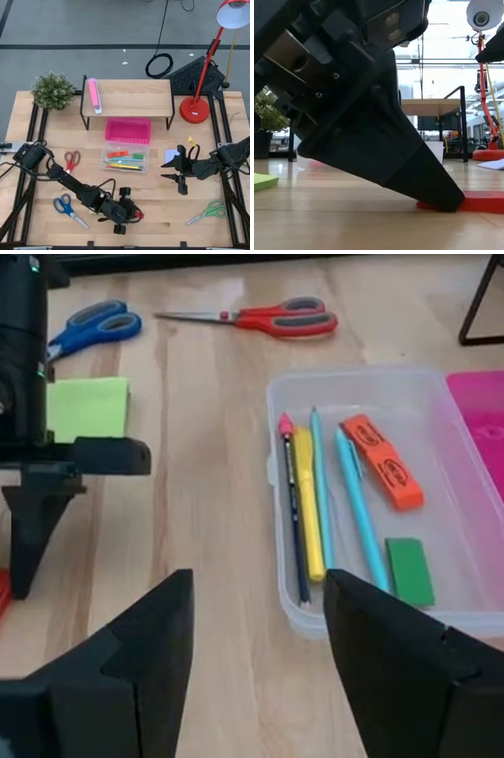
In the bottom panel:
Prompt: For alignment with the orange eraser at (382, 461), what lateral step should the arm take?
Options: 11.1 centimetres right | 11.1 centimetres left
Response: 11.1 centimetres right

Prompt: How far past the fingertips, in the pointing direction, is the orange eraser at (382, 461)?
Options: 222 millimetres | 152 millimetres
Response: 222 millimetres

